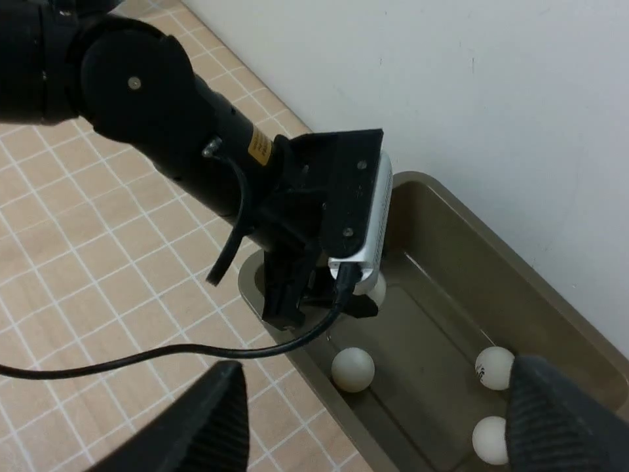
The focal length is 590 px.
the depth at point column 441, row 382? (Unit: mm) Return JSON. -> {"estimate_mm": 564}
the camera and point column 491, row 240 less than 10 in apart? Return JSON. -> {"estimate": false}
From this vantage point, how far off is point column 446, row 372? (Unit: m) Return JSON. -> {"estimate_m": 0.570}
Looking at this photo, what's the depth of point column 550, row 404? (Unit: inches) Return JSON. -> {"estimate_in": 3.6}
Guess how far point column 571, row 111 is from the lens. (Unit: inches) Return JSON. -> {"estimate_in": 16.8}
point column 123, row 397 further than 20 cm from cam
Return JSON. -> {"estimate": true}
